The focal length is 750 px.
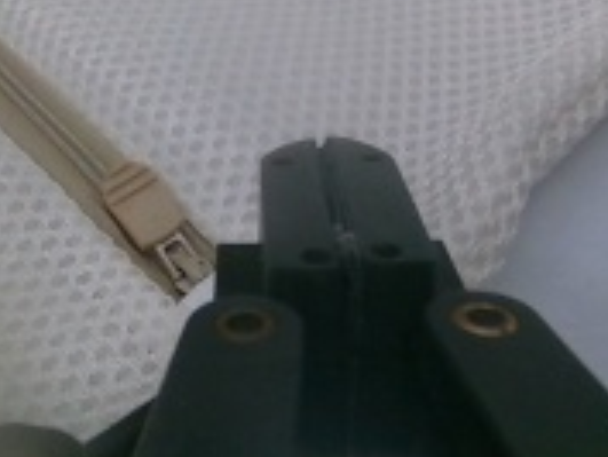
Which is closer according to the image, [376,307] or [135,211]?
[376,307]

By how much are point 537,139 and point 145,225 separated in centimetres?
7.5

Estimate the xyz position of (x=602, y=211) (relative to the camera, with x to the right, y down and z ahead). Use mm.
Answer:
(57, -4, 148)

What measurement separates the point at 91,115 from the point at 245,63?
0.037 m

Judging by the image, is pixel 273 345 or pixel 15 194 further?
pixel 15 194

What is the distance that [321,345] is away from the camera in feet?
0.261

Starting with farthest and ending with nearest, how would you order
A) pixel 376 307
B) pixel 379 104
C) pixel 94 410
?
pixel 379 104 → pixel 94 410 → pixel 376 307

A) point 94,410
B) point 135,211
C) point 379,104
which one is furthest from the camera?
point 379,104

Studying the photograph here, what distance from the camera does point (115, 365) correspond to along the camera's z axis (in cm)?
11.0

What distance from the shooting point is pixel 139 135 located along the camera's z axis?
0.150 m

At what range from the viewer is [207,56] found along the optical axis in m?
0.167

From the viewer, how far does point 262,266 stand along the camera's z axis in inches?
3.23

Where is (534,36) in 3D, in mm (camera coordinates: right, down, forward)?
(52, -43, 168)

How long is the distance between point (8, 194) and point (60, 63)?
0.039 meters

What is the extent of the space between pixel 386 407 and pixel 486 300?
15 mm

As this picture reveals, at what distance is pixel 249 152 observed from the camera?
5.83 inches

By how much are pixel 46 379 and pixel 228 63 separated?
3.36 inches

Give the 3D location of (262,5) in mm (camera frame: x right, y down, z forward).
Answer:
(-10, -54, 176)

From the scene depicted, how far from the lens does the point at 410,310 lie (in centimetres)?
7.9

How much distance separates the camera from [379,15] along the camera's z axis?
0.173m

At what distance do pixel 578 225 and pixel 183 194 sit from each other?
7.5cm

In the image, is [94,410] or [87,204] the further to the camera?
[87,204]

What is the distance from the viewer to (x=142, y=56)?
0.544ft
